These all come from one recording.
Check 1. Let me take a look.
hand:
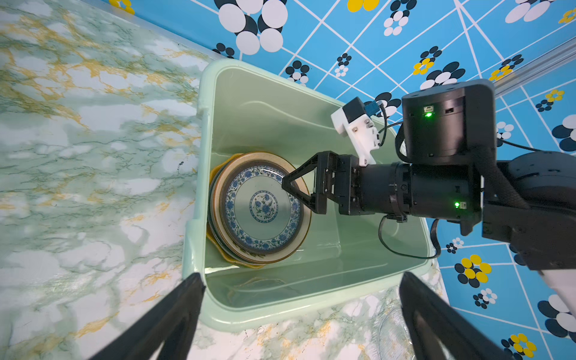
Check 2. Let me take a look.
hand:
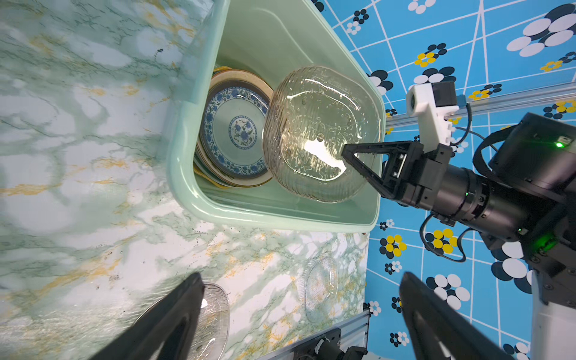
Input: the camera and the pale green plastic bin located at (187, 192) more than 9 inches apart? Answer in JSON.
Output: {"answer": false}
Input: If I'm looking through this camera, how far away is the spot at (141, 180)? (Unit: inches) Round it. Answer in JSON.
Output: {"answer_in": 11}
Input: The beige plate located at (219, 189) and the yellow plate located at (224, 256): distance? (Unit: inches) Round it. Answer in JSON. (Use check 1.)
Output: {"answer_in": 4}
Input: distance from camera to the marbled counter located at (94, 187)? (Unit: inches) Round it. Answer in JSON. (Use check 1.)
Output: {"answer_in": 11}
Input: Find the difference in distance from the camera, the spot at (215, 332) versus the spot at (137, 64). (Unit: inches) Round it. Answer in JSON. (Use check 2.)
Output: {"answer_in": 3}
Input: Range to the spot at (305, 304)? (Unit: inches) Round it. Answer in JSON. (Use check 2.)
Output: {"answer_in": 20}
